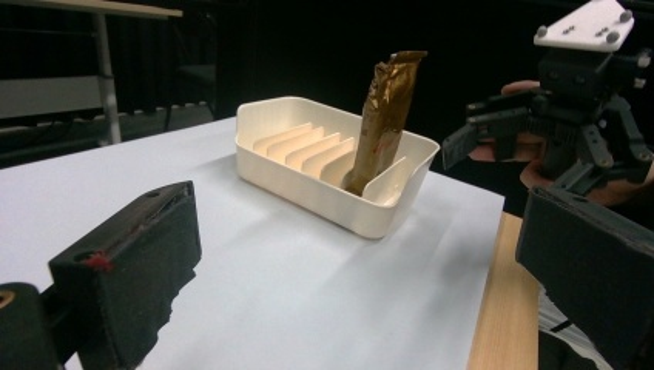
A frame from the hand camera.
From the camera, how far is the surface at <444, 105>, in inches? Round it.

Around 44 inches

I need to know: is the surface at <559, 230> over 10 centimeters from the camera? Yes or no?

No

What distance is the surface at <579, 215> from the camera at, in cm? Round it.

Around 7 centimeters

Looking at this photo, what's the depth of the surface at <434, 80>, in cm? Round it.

Around 110 centimeters

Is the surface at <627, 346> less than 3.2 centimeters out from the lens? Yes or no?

No

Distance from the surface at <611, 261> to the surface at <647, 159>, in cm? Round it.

Around 21 centimeters

